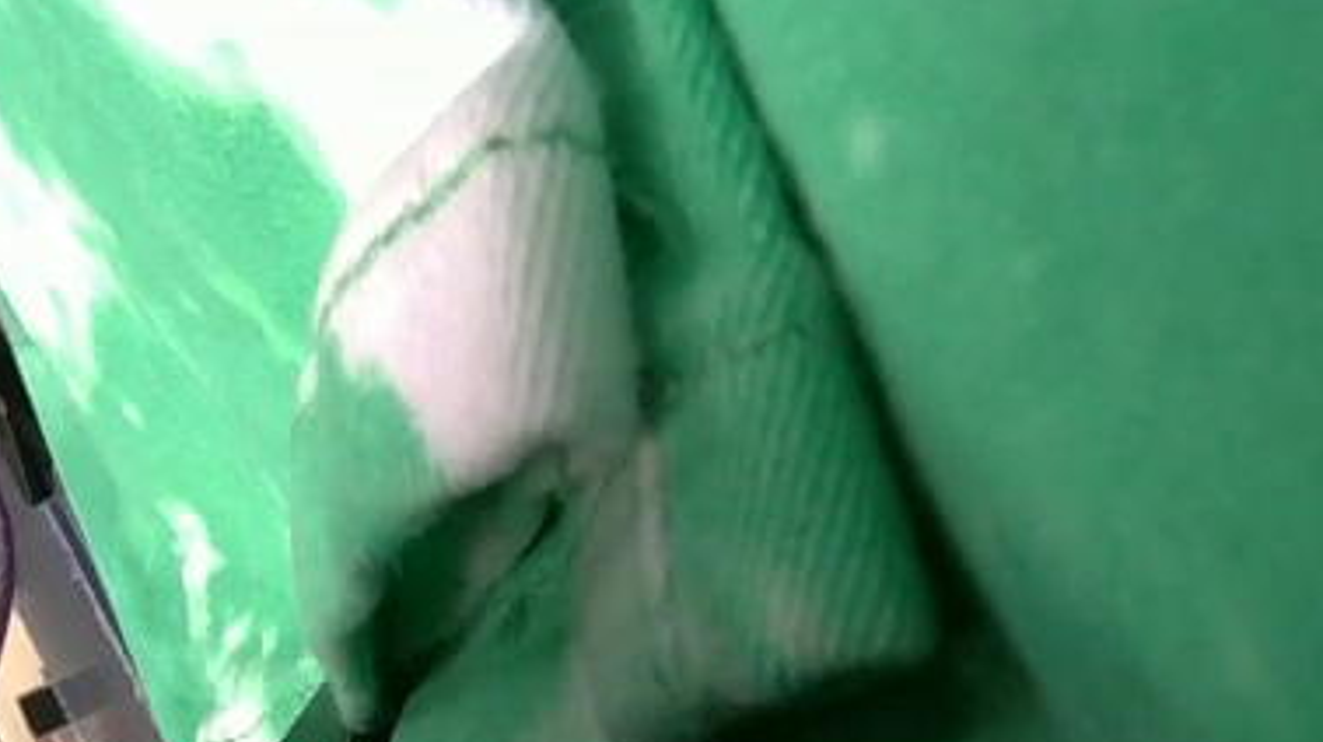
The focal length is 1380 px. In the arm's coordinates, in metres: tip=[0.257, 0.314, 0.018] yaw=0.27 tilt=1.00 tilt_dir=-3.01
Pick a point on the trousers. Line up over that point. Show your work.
Trousers: pixel (1048, 201)
Going straight down, the gripper lands at: (429, 688)
Gap right in the picture ~ 0.053 m
Gap up in the picture ~ 0.087 m
Picture right, in the arm's axes = (cos(yaw), sin(yaw)) = (cos(0.27), sin(0.27)) = (0.964, 0.267)
Picture up, in the arm's axes = (-sin(yaw), cos(yaw)) = (-0.267, 0.964)
Move = gap right * picture right + gap up * picture up = 0.053 * (0.964, 0.267) + 0.087 * (-0.267, 0.964) = (0.028, 0.098) m
Goal = tip + move = (0.257, 0.314) + (0.028, 0.098) = (0.285, 0.412) m
Distance to move = sqrt(0.028**2 + 0.098**2) = 0.102 m
Lined up before the move (within 0.02 m)? 0.102 >= 0.02, so no
